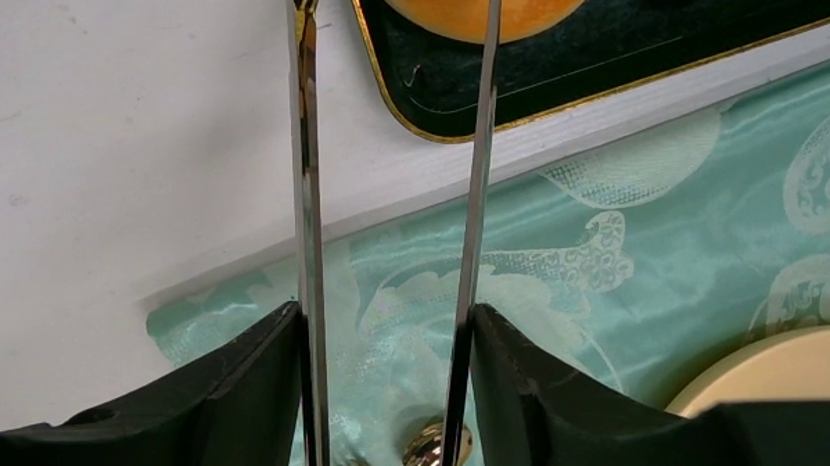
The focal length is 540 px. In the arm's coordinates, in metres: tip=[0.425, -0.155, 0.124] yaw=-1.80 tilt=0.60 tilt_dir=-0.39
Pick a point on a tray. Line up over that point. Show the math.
Tray: pixel (640, 31)
Going straight down, the gripper lands at: (369, 225)
Error right in the image ≈ 0.120 m
Error up in the image ≈ 0.083 m
Image right, in the arm's axes = (cos(yaw), sin(yaw)) = (cos(-1.80), sin(-1.80)) = (-0.227, -0.974)
Image up, in the arm's axes = (-sin(yaw), cos(yaw)) = (0.974, -0.227)
Move = error right × image right + error up × image up = 0.120 × (-0.227, -0.974) + 0.083 × (0.974, -0.227) = (0.054, -0.136) m
New position = tip + move = (0.425, -0.155) + (0.054, -0.136) = (0.479, -0.291) m
Distance to move = √(0.054² + (-0.136)²) = 0.146 m
Lined up before moving (within 0.02 m)? 0.146 ≥ 0.02, so no
